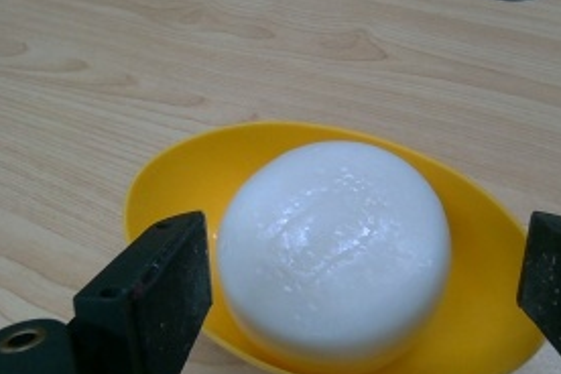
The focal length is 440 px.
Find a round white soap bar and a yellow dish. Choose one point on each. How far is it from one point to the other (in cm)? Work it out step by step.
Round white soap bar: at (334, 232), depth: about 11.7 cm
Yellow dish: at (480, 340), depth: about 12.1 cm
Gap across the image: about 5.0 cm
Depth gap = 12.1 - 11.7 = 0.4 cm
Distance = sqrt(gap across the image^2 + depth gap^2) = sqrt(5.0^2 + 0.4^2) = 5.0 cm
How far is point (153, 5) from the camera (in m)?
0.283
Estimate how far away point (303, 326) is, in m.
0.107
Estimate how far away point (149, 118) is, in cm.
23.4
